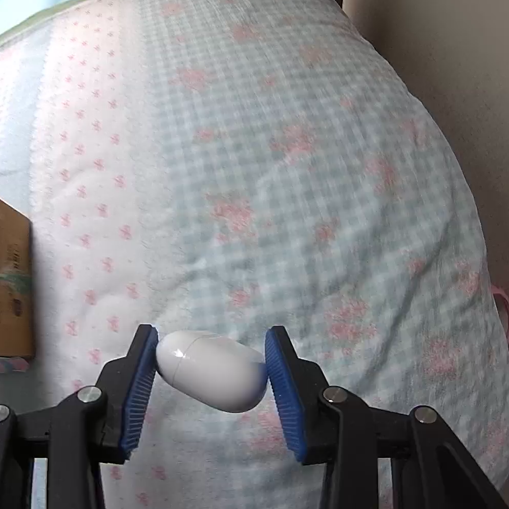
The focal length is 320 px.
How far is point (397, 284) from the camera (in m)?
0.26
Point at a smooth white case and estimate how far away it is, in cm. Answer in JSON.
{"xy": [211, 370], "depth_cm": 9.3}
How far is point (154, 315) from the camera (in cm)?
28.8
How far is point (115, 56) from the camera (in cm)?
38.7
